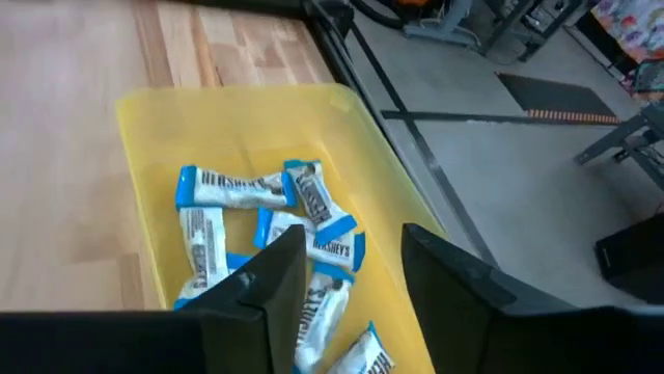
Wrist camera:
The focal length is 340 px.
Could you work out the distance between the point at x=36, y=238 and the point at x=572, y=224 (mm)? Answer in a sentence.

A string stretched from the point at x=36, y=238 to the point at x=572, y=224 would measure 2362 millimetres.

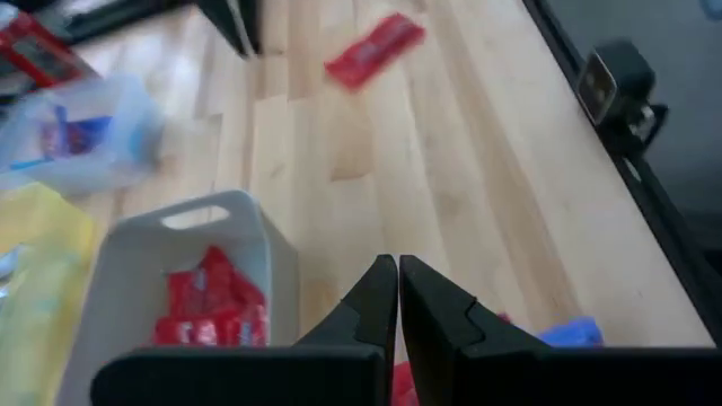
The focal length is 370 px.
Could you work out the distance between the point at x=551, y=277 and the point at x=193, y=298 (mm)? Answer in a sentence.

A string stretched from the point at x=551, y=277 to the point at x=193, y=298 would measure 282 millimetres.

